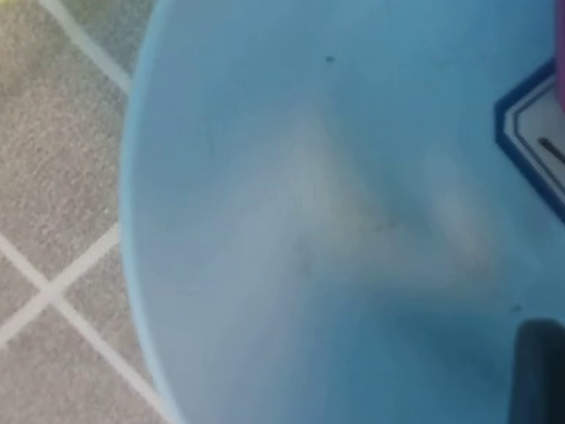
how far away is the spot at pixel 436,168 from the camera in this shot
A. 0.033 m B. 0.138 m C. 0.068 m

B

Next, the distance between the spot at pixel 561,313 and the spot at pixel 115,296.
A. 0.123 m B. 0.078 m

B

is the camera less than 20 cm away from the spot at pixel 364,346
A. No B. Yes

B

